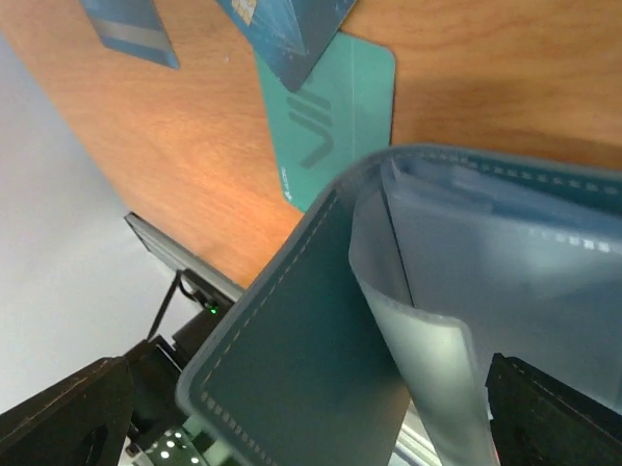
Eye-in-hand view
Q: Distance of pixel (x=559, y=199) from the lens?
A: Roughly 0.079 meters.
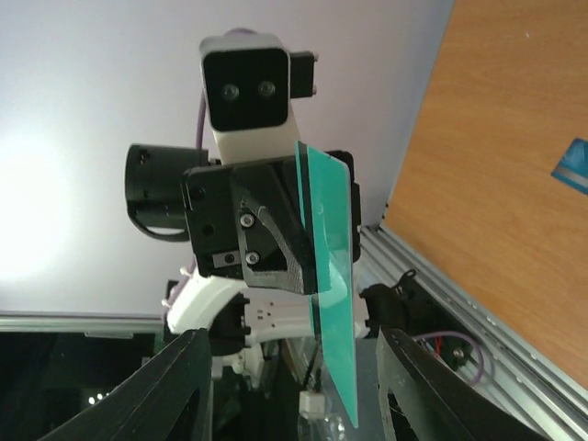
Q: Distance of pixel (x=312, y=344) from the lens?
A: Roughly 1.142 meters.
